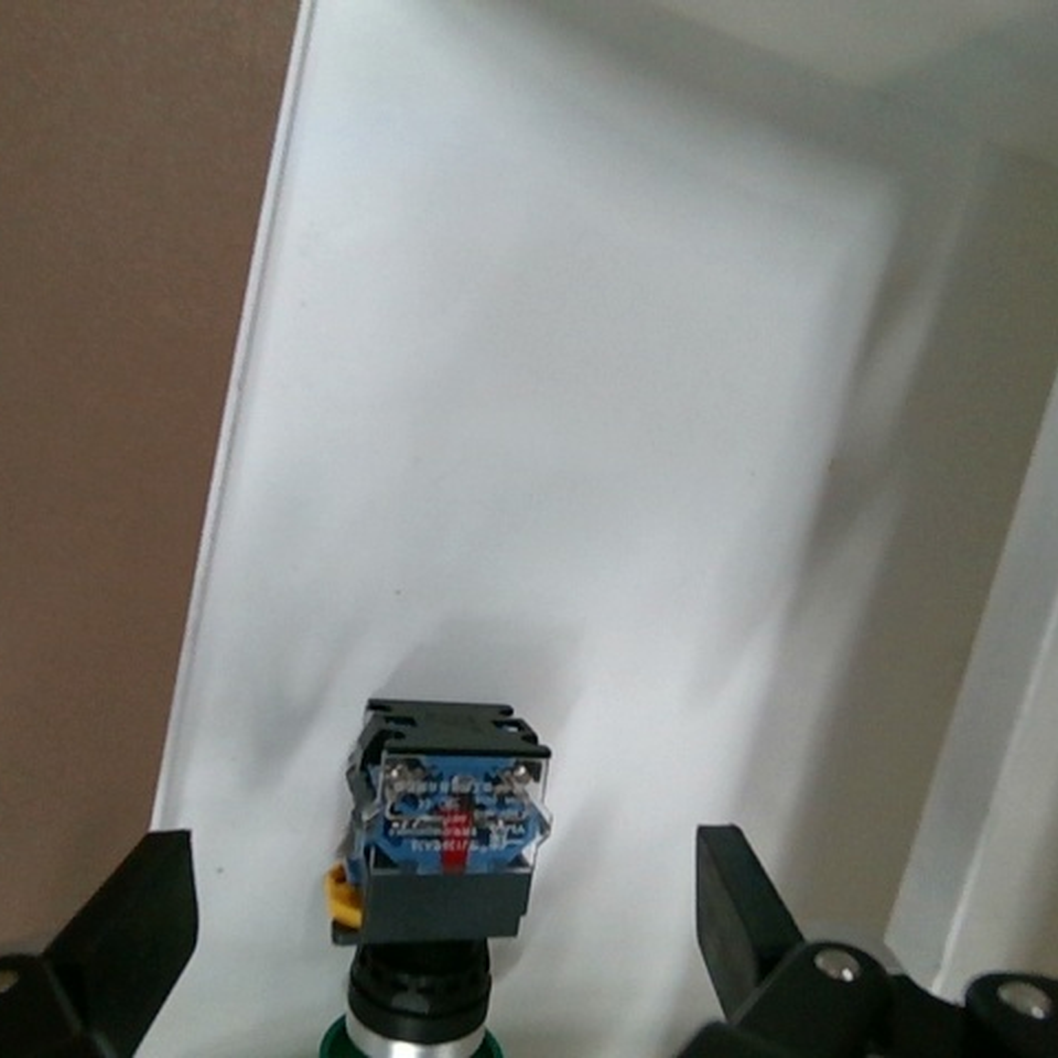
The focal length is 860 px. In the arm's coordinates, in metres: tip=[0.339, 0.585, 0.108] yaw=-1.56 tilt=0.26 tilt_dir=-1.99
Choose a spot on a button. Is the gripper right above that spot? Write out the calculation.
Button: pixel (439, 882)
Spot straight below the gripper: (439, 825)
Offset right in the image: about 0.000 m
Offset up in the image: about -0.013 m
Image right, in the arm's axes = (cos(yaw), sin(yaw)) = (cos(-1.56), sin(-1.56)) = (0.011, -1.000)
Image up, in the arm's axes = (-sin(yaw), cos(yaw)) = (1.000, 0.011)
Move = offset right * image right + offset up * image up = 0.000 * (0.011, -1.000) + (-0.013) * (1.000, 0.011) = (-0.013, 0.000) m
New position = tip + move = (0.339, 0.585) + (-0.013, 0.000) = (0.326, 0.585) m
Length of the move = sqrt((-0.013)^2 + 0.000^2) = 0.013 m
Lined up (within 0.02 m)? 0.013 < 0.02, so yes
